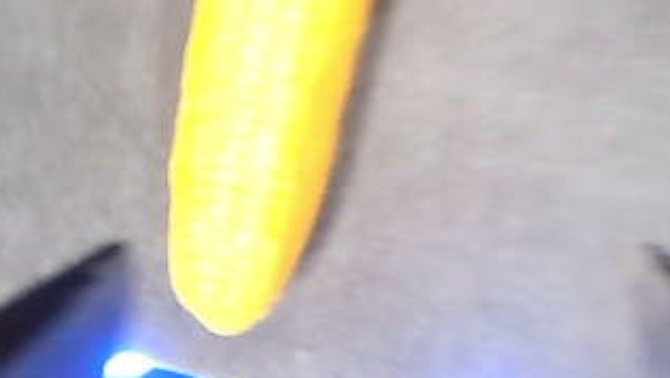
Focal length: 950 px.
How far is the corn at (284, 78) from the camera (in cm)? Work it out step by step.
Actual size ≈ 4.4 cm
Edge pixels: (183, 63), (353, 89)
Apparent size = sqrt((353 - 183)^2 + (89 - 63)^2) = 172 px
Depth = focal length * actual size / apparent size = 950 * 4.4 / 172 = 24.3 cm
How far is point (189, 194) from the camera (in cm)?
24.3
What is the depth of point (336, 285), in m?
0.27
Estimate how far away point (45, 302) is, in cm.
10.1
